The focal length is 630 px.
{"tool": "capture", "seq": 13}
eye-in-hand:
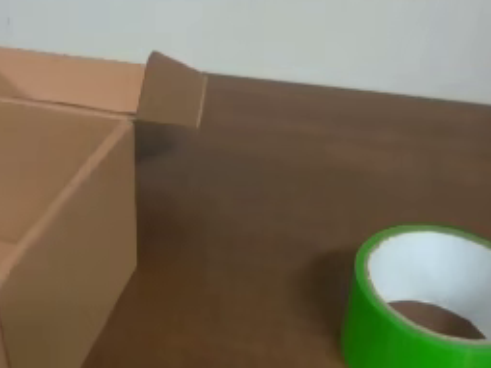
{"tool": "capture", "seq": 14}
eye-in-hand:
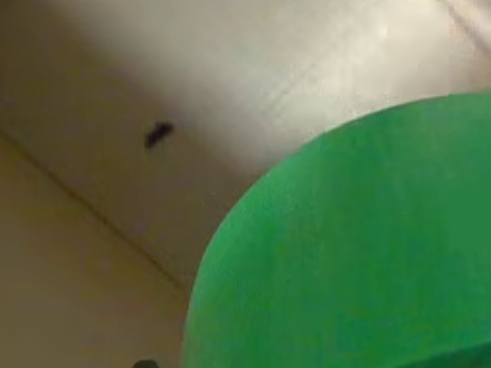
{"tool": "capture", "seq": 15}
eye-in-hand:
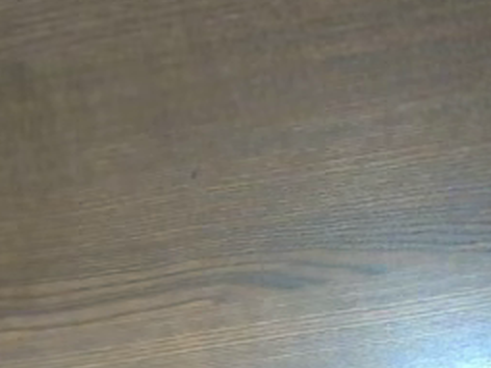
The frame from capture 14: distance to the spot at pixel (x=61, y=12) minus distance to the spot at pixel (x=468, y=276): 5.2 inches
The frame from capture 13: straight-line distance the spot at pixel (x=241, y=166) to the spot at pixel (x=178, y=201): 2.7 inches
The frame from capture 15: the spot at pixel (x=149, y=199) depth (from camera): 15.0 inches
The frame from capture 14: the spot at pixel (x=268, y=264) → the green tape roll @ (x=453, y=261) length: 0.9 inches
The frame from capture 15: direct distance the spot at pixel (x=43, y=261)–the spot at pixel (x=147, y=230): 2.6 inches
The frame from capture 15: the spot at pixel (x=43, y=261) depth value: 14.9 inches
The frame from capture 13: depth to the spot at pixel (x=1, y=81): 18.9 inches
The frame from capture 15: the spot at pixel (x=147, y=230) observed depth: 15.0 inches
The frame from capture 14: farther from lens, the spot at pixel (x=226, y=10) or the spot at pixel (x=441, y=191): The spot at pixel (x=226, y=10)
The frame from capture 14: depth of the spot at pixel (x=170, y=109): 8.1 inches
